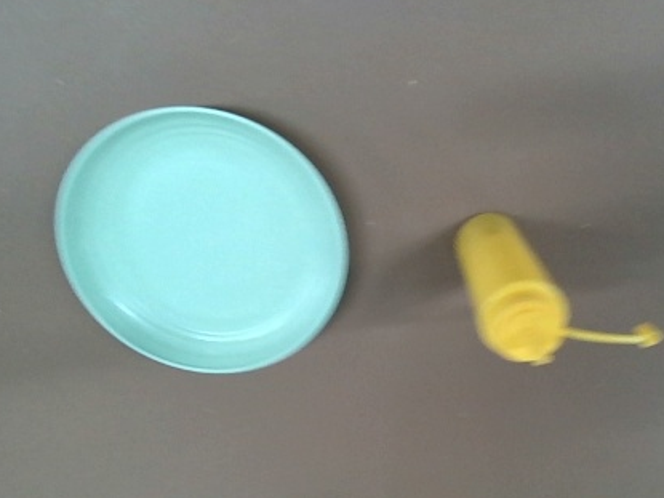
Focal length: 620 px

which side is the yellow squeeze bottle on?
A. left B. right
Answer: B. right
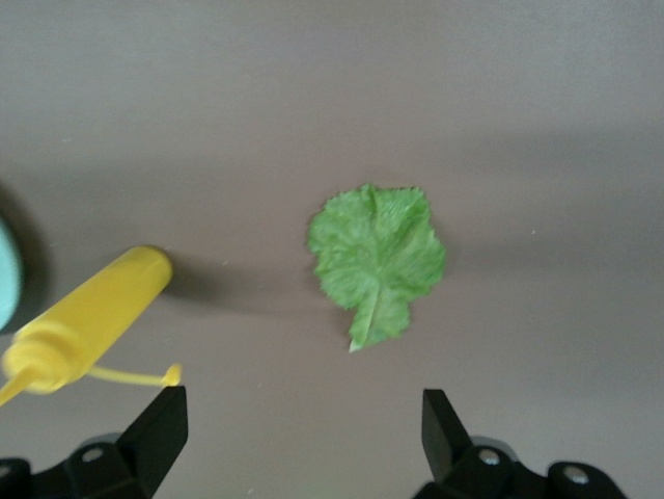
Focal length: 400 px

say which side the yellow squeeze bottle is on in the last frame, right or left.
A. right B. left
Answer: B. left
